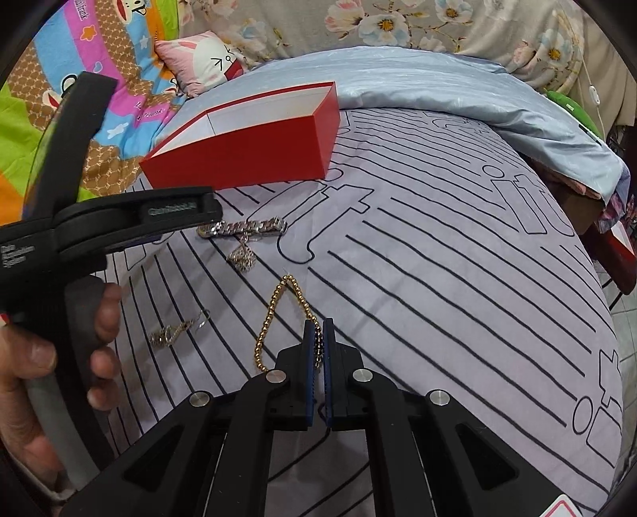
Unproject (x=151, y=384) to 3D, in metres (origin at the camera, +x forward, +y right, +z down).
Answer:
(0.128, -0.117, 0.081)

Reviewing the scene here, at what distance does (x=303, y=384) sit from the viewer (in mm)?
78

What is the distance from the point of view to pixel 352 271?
15.9cm

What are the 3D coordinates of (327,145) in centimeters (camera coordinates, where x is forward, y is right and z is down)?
(23.1, 0.7, -12.5)

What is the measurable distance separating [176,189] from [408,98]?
385 mm

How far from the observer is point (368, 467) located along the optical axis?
0.088 m

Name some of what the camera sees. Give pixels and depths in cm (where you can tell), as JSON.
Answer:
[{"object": "gold bead chain", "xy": [265, 318]}, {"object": "silver pendant", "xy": [241, 259], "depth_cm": 18.2}, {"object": "watch band", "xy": [247, 228]}, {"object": "silver earring", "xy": [175, 332], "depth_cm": 15.1}, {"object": "red box", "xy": [255, 157], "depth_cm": 21.4}]

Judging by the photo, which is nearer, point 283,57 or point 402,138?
point 402,138

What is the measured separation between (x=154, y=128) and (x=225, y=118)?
0.274 meters

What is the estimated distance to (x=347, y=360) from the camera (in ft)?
0.295

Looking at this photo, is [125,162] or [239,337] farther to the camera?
[125,162]

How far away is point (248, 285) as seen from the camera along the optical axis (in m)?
0.167

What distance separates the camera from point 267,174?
22.9cm

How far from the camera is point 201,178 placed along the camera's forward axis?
24.0 cm

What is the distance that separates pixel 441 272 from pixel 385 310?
0.046 metres

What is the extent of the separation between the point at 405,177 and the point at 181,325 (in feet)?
0.741

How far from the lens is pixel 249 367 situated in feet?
0.430

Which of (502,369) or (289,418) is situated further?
(502,369)
